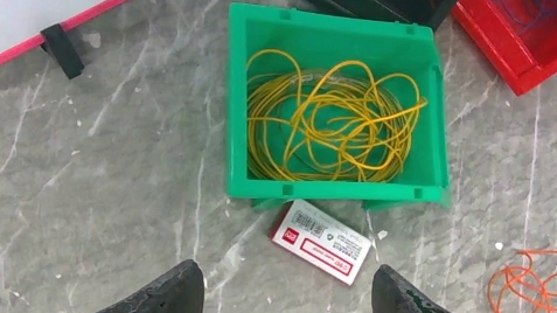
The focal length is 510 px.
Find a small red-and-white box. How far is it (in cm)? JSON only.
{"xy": [310, 232], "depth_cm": 37.1}
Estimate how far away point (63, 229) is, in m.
0.336
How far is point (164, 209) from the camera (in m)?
0.358
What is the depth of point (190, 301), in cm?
13.3
